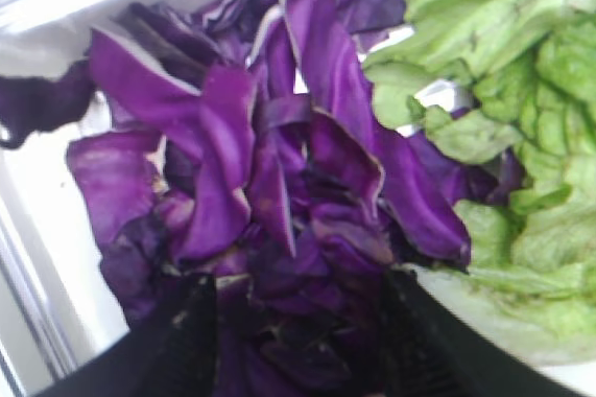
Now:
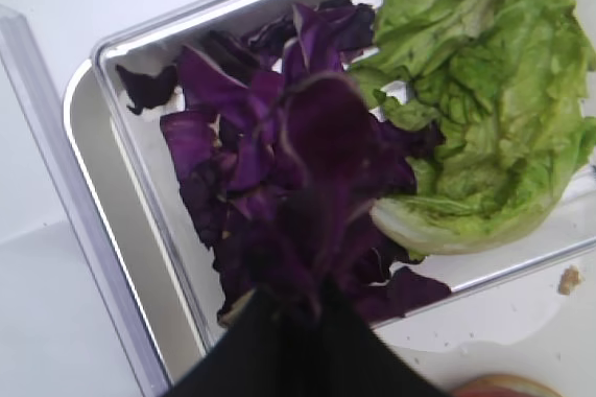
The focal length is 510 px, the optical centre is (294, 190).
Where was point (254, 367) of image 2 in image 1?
on the gripper
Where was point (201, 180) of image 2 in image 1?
[135, 248]
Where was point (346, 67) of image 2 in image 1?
[362, 59]
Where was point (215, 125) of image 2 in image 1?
[157, 156]
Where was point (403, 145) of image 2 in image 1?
[456, 183]
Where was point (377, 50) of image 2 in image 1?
[412, 32]
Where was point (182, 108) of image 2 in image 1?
[107, 126]
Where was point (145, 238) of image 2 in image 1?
[61, 323]
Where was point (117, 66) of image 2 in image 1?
out of view
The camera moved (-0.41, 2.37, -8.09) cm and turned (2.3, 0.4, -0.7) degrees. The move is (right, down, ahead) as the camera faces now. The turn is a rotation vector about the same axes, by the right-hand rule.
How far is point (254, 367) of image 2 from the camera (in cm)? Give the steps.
In image 1: it moves with the camera, so can't triangulate
Depth ~ 7.7 cm
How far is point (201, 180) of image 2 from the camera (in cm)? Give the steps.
In image 1: (135, 248)
Lens distortion: small
Without the rotation = (135, 248) rotated by (-2.3, -0.4, 0.7) degrees = (129, 267)
Disparity in y = 267 - 180 = 87 px
Pixels from centre = 267 - 190 = 77 px
Depth = (focal length * move down - pixels from centre * move ahead) / disparity = (510 * 2.37 - 77 * (-8.09)) / 87 = (1208.7 - (-622.93)) / 87 = 1831.63 / 87 = 21.1 cm
